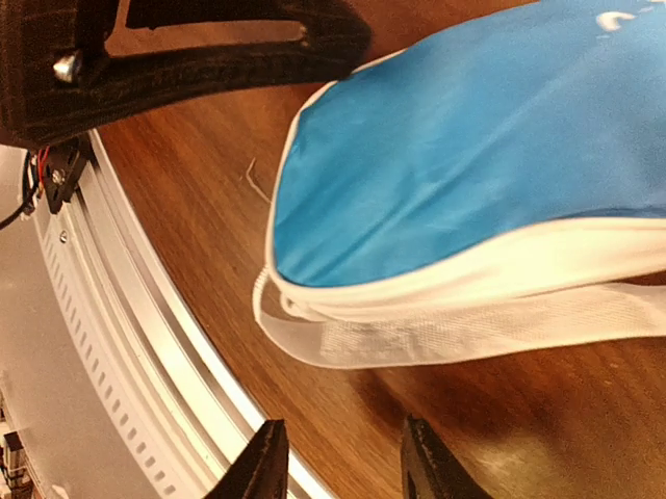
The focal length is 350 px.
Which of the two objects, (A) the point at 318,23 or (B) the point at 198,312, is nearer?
(A) the point at 318,23

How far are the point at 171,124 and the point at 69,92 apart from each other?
130 mm

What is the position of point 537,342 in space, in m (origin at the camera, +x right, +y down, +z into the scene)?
(0.062, 0.029, 0.095)

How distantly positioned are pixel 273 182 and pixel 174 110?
0.085 m

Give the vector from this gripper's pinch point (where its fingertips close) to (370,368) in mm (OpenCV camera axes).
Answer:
(10, -10, 33)

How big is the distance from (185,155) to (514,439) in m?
0.192

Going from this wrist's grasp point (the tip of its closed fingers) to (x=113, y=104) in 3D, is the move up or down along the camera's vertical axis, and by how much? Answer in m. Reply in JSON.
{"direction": "up", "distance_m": 0.084}

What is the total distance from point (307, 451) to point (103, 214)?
18.8 centimetres

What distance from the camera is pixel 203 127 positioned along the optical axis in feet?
0.526

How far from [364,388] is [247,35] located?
0.171 m

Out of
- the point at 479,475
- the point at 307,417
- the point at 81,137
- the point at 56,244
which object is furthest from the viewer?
the point at 56,244

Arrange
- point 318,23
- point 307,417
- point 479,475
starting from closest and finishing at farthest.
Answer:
point 318,23 < point 479,475 < point 307,417

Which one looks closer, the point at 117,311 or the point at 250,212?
the point at 250,212

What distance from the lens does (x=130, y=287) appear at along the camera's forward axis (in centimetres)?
18.1

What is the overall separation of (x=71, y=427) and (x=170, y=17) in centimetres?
33.0

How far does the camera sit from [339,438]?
0.424 ft

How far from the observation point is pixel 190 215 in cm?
16.2

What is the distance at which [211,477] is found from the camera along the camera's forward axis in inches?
6.14

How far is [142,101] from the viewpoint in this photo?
6.3cm

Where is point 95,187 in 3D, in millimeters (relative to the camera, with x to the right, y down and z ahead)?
(-168, -41, 202)

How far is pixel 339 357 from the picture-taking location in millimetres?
121

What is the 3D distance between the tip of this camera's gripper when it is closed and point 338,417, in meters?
0.040

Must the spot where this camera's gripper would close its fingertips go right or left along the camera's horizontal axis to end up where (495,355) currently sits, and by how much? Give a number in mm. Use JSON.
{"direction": "right", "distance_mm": 52}

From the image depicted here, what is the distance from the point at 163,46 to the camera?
0.589 ft

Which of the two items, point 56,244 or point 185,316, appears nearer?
point 185,316

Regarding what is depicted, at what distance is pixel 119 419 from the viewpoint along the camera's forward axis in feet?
0.619

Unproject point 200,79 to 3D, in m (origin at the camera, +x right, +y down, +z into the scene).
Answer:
(-0.030, -0.036, 0.066)
